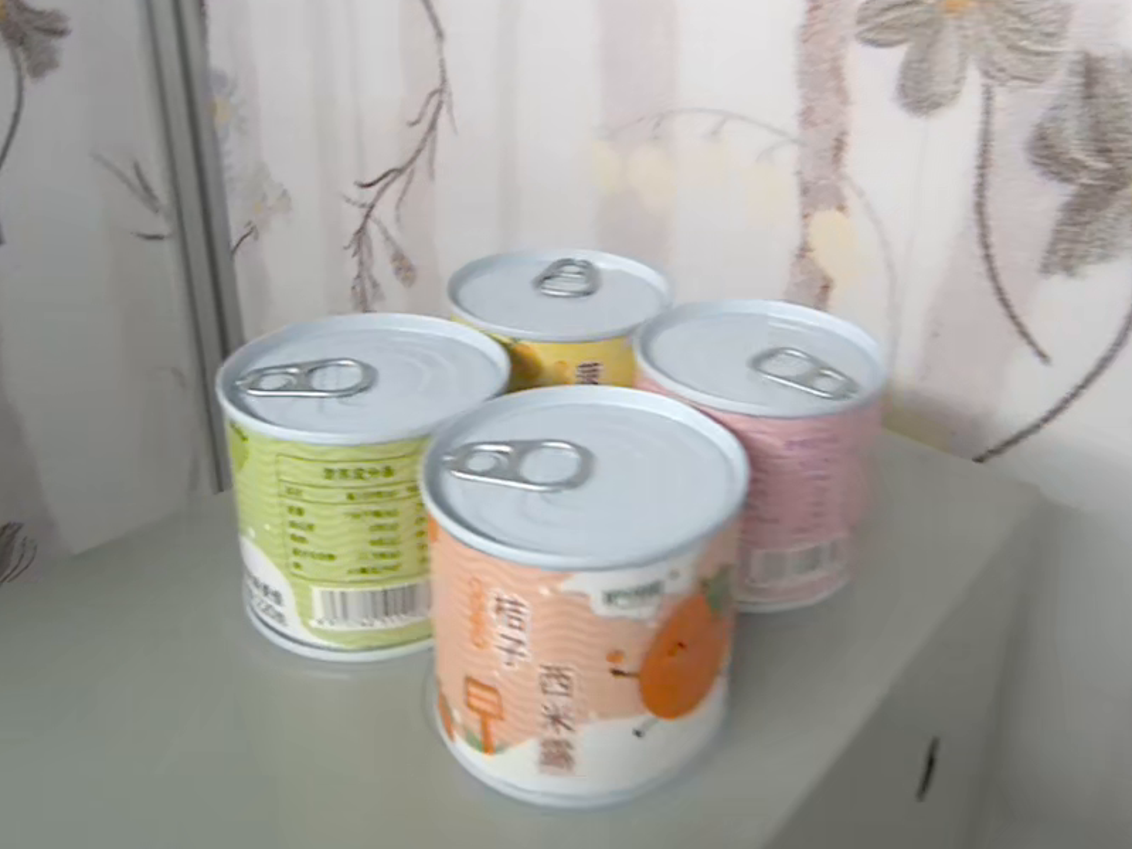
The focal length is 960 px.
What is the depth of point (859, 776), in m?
0.251
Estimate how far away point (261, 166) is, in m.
0.758
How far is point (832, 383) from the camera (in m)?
0.273
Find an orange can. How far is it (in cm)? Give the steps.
Position in the image: (585, 624)
Endpoints: (431, 596), (733, 596)
Apparent span = 733 − 431 = 302 px
Real span ≈ 6.6 cm
Depth = focal length × real span ÷ apparent span = 960 × 6.6 ÷ 302 = 21.0 cm
